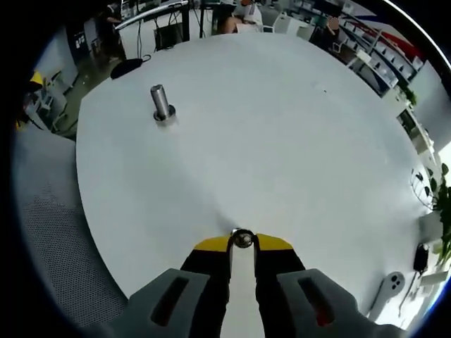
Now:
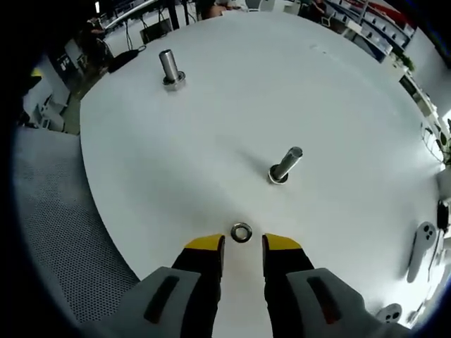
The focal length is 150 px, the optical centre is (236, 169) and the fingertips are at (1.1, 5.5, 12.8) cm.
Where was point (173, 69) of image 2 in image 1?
[164, 105]
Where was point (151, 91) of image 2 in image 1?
[141, 122]
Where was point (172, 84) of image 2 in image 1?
[162, 121]
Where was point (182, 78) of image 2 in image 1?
[172, 114]
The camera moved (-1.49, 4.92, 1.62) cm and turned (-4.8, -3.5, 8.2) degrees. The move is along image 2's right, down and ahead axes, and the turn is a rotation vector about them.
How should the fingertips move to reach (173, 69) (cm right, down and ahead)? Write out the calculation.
Match in image 1: (164, 105)
Lens distortion: too large to triangulate
Estimated depth ≈ 15.7 cm
Right of the camera ≈ -8.7 cm
Down from the camera ≈ -13.8 cm
From the fingertips = (right, down, depth) − fingertips = (-8.7, -13.8, 15.7) − (1.1, 5.5, 12.8) = (-9.8, -19.3, 2.9) cm
Would closing now pinch that exact spot? no
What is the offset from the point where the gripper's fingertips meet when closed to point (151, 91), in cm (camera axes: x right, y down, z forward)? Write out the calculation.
Match in image 1: (141, 122)
Lens distortion: too large to triangulate
Estimated depth ≈ 19.2 cm
Right of the camera ≈ -14.0 cm
Down from the camera ≈ -12.8 cm
From the fingertips = (right, down, depth) − fingertips = (-14.0, -12.8, 19.2) − (1.1, 5.5, 12.8) = (-15.1, -18.3, 6.4) cm
Would closing now pinch that exact spot? no
